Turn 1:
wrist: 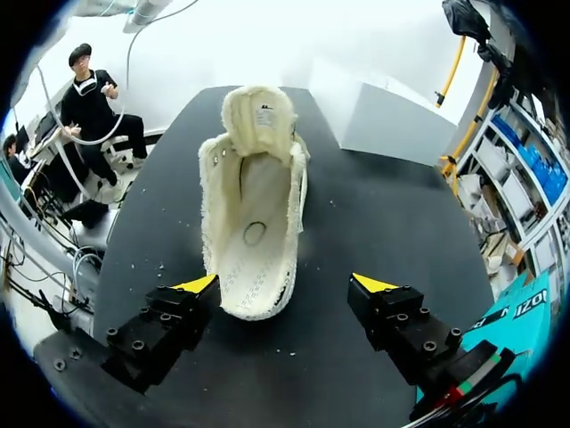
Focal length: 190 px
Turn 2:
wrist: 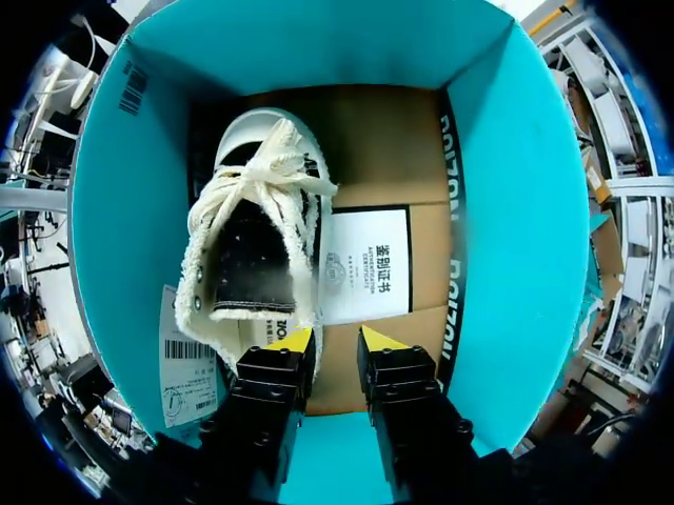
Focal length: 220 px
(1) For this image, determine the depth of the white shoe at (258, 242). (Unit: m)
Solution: Its depth is about 0.140m.
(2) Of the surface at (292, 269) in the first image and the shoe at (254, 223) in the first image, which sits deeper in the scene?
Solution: The shoe at (254, 223) in the first image is farther.
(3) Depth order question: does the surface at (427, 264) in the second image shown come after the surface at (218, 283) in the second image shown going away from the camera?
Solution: Yes.
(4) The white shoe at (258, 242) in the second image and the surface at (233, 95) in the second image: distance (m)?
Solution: About 0.170m, straight-line.
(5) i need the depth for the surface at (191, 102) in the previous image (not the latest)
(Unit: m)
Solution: It's about 0.432m away.
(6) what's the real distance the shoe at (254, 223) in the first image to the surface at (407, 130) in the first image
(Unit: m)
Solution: Roughly 0.342m.
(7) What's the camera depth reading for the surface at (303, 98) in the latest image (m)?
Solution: The camera is 0.194m from the surface at (303, 98) in the latest image.
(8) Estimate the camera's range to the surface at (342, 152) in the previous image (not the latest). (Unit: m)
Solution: That's 0.332m.
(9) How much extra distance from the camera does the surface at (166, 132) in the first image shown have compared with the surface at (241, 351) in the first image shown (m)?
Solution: The gap is 0.191m.
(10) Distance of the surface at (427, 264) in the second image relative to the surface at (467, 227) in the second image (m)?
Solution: I'd say 0.058m.
